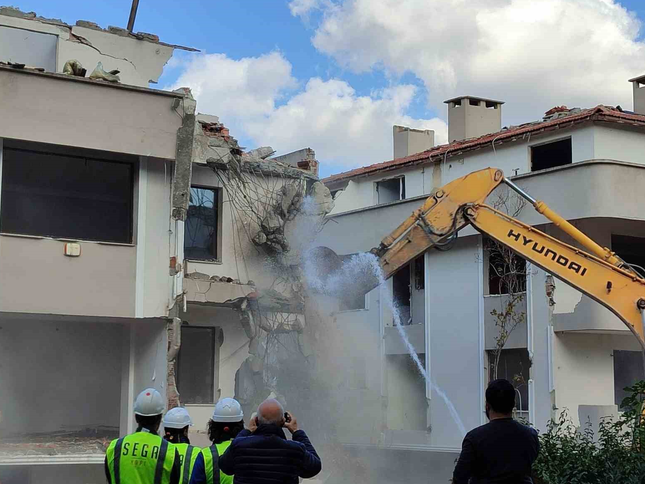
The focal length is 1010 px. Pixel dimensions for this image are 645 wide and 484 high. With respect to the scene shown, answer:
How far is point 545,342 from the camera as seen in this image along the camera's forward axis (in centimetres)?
2475

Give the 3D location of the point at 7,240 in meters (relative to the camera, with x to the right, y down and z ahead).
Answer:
(-5.08, -0.02, 16.35)

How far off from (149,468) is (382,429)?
21716 mm

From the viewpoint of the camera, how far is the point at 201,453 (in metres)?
6.81

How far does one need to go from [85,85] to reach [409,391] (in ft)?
50.8

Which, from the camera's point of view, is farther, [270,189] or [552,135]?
[552,135]

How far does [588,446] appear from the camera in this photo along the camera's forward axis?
10.1m

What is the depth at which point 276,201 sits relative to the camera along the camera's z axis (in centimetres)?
1947

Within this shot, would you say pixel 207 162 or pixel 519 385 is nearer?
pixel 207 162

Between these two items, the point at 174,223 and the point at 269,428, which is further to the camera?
the point at 174,223

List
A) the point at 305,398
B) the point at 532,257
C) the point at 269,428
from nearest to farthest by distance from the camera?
the point at 269,428 → the point at 532,257 → the point at 305,398

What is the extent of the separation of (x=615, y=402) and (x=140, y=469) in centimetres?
2055

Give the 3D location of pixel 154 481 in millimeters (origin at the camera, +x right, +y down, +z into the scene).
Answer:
(-1139, 1624, 6884)

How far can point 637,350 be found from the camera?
84.0 feet

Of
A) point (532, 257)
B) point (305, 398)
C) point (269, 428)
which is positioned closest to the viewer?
point (269, 428)

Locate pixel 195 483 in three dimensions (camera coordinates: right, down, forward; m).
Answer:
(-0.85, 1.61, 6.77)

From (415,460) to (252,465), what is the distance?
841 inches

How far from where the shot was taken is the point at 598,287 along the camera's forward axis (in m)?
16.3

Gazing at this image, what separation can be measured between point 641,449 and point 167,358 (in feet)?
31.9

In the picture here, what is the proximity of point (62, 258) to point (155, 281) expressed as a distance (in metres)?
1.65

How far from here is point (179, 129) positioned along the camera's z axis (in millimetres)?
17544

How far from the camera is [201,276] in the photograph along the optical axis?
1821 cm

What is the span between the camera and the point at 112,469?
697cm
